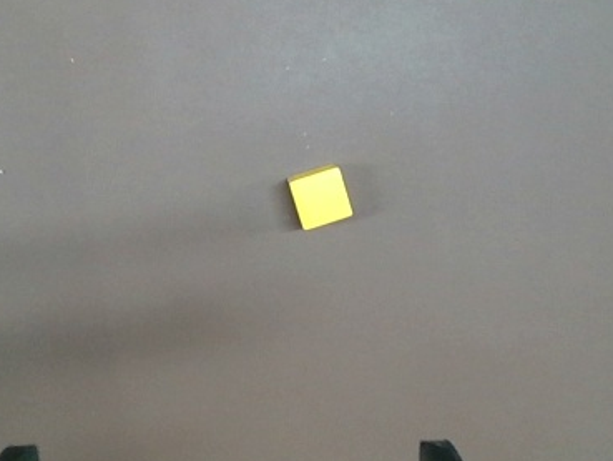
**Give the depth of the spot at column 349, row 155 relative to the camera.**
The spot at column 349, row 155 appears at a camera distance of 0.657 meters.

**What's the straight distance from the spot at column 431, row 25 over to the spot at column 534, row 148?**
From the spot at column 431, row 25 to the spot at column 534, row 148 it is 0.164 meters.

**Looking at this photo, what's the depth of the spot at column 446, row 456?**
Measured from the camera, the spot at column 446, row 456 is 0.139 meters away.

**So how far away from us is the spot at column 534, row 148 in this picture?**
The z-distance from the camera to the spot at column 534, row 148 is 0.668 meters.

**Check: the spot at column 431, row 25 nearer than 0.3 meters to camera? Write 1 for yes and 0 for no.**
0

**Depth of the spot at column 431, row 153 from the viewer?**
The distance between the lens and the spot at column 431, row 153 is 0.662 meters.

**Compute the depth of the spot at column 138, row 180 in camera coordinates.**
The depth of the spot at column 138, row 180 is 0.647 meters.

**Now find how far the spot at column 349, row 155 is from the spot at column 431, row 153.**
Straight-line distance, the spot at column 431, row 153 to the spot at column 349, row 155: 0.083 meters.

